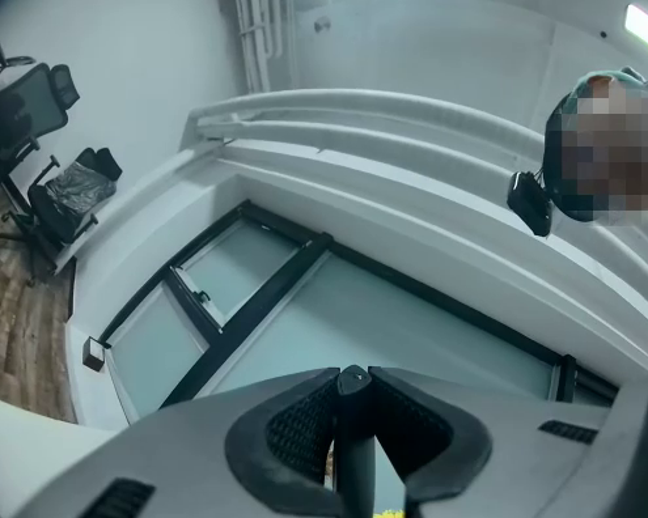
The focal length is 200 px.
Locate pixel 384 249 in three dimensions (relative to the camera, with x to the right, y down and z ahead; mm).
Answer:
(322, -55, 1029)

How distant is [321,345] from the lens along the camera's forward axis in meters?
0.934

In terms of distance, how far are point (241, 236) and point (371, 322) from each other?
3.883 feet

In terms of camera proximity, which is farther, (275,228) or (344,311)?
(275,228)

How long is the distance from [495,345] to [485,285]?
14.47 inches

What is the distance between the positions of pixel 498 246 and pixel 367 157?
80.2 cm

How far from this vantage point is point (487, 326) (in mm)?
775

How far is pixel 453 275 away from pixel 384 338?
0.461 meters

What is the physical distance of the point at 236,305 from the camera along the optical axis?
114.3cm

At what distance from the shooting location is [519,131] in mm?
428

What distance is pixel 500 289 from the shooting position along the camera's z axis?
2.161ft

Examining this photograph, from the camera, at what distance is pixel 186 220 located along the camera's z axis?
1.390m

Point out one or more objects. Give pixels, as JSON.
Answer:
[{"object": "black remote control", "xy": [354, 493]}]

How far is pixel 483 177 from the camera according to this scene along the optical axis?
626mm

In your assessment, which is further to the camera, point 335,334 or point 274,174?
point 274,174

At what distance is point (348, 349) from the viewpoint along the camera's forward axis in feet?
2.943

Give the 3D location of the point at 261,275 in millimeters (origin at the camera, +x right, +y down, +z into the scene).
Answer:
(-403, 102, 1258)

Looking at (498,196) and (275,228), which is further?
(275,228)
